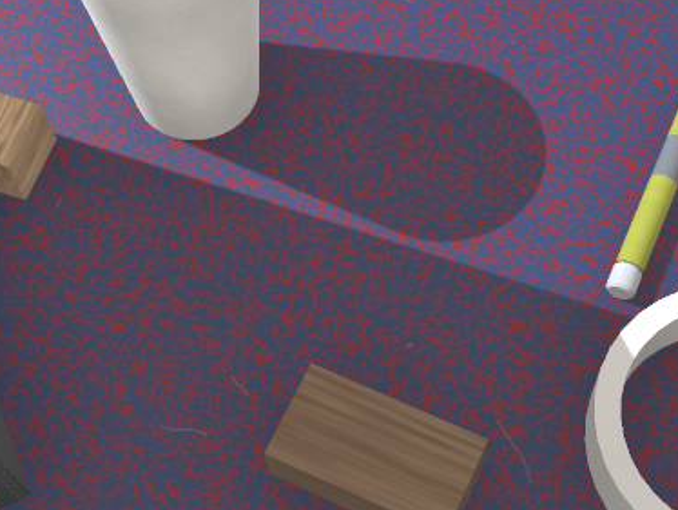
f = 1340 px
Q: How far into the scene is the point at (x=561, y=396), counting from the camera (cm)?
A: 44.4 cm
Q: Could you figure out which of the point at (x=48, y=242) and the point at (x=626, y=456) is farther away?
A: the point at (x=48, y=242)
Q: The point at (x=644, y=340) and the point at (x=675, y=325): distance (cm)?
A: 1.5 cm
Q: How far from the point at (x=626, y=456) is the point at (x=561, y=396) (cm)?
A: 4.0 cm
